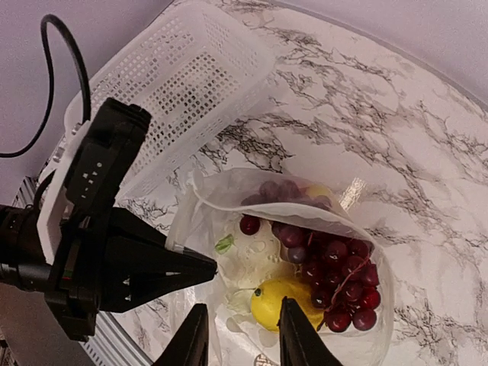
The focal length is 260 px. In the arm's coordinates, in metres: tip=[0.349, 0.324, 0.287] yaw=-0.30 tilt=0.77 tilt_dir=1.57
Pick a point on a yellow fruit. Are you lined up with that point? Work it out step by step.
Yellow fruit: at (267, 299)
Going straight down, the gripper lands at: (281, 279)
Offset right in the picture: about -0.012 m
Offset up in the picture: about -0.016 m
Picture right, in the arm's axes = (cos(yaw), sin(yaw)) = (cos(-0.30), sin(-0.30)) = (0.955, -0.296)
Picture up, in the arm's axes = (-sin(yaw), cos(yaw)) = (0.296, 0.955)
Move = offset right * picture right + offset up * picture up = -0.012 * (0.955, -0.296) + (-0.016) * (0.296, 0.955) = (-0.016, -0.012) m
New position = tip + move = (0.349, 0.324) + (-0.016, -0.012) = (0.333, 0.312) m
Distance to move = sqrt((-0.016)^2 + (-0.012)^2) = 0.02000 m
Lined up (within 0.02 m)? 0.02000 >= 0.02, so no
